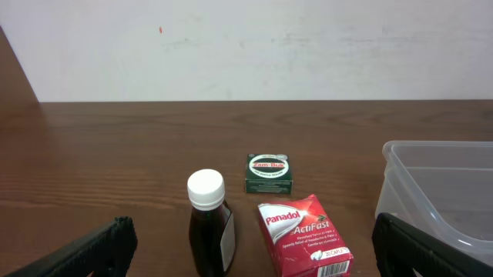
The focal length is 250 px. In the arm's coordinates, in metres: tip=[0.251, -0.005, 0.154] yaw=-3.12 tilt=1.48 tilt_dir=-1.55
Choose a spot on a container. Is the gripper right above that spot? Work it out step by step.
Container: at (437, 188)
Where the gripper would land: below the picture
Gap right in the picture ≈ 0.212 m
Gap up in the picture ≈ 0.145 m
Picture right, in the arm's axes = (cos(yaw), sin(yaw)) = (cos(-3.12), sin(-3.12)) = (-1.000, -0.022)
Picture up, in the arm's axes = (-sin(yaw), cos(yaw)) = (0.022, -1.000)
Move = gap right × picture right + gap up × picture up = 0.212 × (-1.000, -0.022) + 0.145 × (0.022, -1.000) = (-0.209, -0.150) m
Goal = tip + move = (0.251, -0.005) + (-0.209, -0.150) = (0.042, -0.155) m
Length of the move = √((-0.209)² + (-0.150)²) = 0.257 m
Lined up (within 0.02 m)? 0.257 ≥ 0.02, so no
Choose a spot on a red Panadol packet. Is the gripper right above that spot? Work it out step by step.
Red Panadol packet: at (310, 253)
Where the gripper would land: below the picture
Gap right in the picture ≈ 0.058 m
Gap up in the picture ≈ 0.077 m
Picture right, in the arm's axes = (cos(yaw), sin(yaw)) = (cos(-3.12), sin(-3.12)) = (-1.000, -0.022)
Picture up, in the arm's axes = (-sin(yaw), cos(yaw)) = (0.022, -1.000)
Move = gap right × picture right + gap up × picture up = 0.058 × (-1.000, -0.022) + 0.077 × (0.022, -1.000) = (-0.056, -0.078) m
Goal = tip + move = (0.251, -0.005) + (-0.056, -0.078) = (0.195, -0.083) m
Length of the move = √((-0.056)² + (-0.078)²) = 0.096 m
Lined up (within 0.02 m)? 0.096 ≥ 0.02, so no
